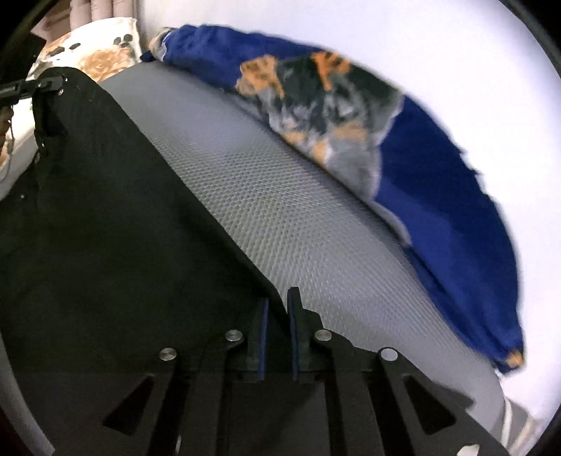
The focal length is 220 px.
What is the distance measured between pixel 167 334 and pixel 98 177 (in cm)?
15.8

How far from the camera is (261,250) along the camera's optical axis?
17.4 centimetres

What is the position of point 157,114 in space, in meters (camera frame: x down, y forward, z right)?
(-0.165, 0.222, -0.162)

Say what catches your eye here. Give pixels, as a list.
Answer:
- floral pillow (98, 49)

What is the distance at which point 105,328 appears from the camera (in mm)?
95

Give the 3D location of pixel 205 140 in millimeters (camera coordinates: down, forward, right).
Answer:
(-107, 212, -80)

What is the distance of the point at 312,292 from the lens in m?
0.168

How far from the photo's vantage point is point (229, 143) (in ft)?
0.708

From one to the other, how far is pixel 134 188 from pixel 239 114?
16.4 centimetres

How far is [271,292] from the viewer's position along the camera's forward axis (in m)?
0.142

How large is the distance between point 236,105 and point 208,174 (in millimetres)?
132

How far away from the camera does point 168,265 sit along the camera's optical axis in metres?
0.130

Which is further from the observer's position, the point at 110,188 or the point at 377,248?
the point at 377,248

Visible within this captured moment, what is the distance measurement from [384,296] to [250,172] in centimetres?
17.4

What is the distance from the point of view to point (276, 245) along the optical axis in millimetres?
178

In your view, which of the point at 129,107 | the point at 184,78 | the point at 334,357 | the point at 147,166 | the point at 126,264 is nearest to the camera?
the point at 334,357

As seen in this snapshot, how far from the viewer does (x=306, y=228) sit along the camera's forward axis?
0.624 ft

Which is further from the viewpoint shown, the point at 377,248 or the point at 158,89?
the point at 158,89
